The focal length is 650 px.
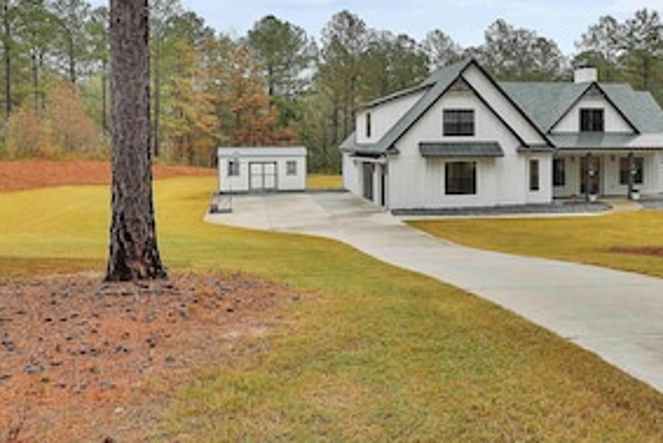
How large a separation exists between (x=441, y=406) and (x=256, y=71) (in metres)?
50.3

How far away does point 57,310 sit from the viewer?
26.2 feet

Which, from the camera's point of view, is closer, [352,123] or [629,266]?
[629,266]

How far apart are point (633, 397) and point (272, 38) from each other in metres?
52.6

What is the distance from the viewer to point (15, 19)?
5449cm

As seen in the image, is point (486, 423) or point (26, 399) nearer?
point (486, 423)

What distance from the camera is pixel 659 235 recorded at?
721 inches

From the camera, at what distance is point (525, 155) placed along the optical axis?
27.2 m

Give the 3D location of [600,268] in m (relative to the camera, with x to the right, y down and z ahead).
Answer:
(4.90, 0.87, 11.28)

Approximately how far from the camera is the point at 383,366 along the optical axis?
565cm

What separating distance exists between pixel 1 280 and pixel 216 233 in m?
10.7

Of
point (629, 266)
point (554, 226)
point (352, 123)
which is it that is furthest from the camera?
point (352, 123)

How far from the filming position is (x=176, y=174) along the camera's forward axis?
46867 mm

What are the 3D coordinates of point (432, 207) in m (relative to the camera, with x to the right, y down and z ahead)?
(4.25, -0.60, 26.64)

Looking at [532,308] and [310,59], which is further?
[310,59]

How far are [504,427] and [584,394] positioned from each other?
2.97 feet

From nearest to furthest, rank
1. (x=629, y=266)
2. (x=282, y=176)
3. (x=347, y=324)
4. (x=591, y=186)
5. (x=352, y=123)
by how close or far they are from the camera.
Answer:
(x=347, y=324)
(x=629, y=266)
(x=591, y=186)
(x=282, y=176)
(x=352, y=123)

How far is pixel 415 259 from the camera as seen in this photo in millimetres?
13764

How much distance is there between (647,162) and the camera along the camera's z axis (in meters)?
30.1

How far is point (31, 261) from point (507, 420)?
1038 cm

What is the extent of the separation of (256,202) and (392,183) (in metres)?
6.98

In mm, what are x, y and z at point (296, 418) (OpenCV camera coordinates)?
(-174, 1277, 4634)

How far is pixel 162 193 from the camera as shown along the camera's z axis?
3623 centimetres
